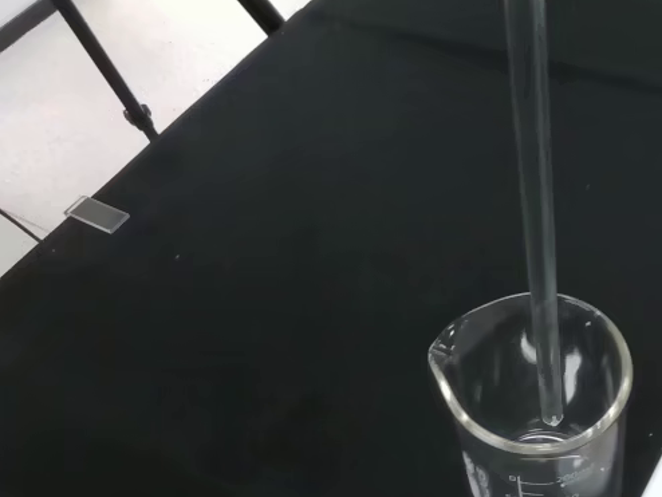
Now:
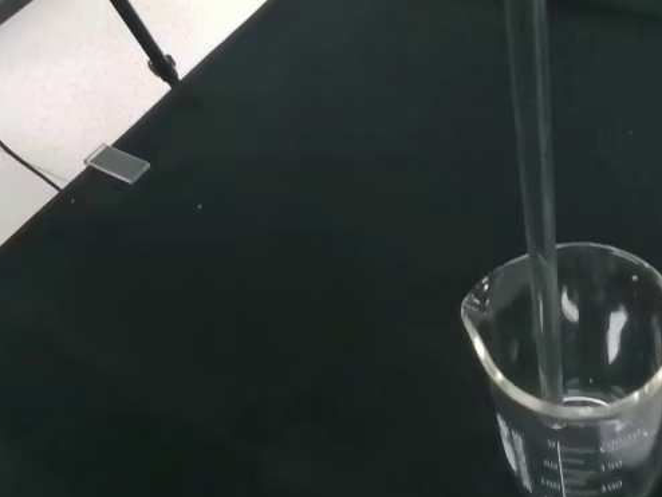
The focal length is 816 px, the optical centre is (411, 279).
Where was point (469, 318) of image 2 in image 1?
[436, 362]
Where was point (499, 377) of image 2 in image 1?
[464, 417]
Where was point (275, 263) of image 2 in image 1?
[251, 309]
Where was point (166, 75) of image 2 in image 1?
[142, 124]
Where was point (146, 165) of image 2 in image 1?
[126, 216]
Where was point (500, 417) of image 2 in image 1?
[465, 454]
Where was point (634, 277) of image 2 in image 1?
[587, 324]
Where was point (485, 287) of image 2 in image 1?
[451, 333]
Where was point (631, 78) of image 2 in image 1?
[588, 134]
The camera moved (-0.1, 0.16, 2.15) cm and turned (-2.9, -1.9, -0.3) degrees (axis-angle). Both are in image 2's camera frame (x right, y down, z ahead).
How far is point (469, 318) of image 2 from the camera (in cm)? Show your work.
Match in image 1: (436, 362)
Lens distortion: small
Without the rotation = (436, 362) rotated by (2.9, 1.9, 0.3) degrees = (463, 321)
Parallax in x = 463 - 469 = -6 px, too small to triangulate
Estimated depth ≈ 28.0 cm
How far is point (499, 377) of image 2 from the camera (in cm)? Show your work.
Match in image 1: (464, 417)
Lens distortion: small
Without the rotation = (464, 417) rotated by (2.9, 1.9, 0.3) degrees = (490, 375)
Parallax in x = 490 - 499 = -9 px, too small to triangulate
Estimated depth ≈ 26.0 cm
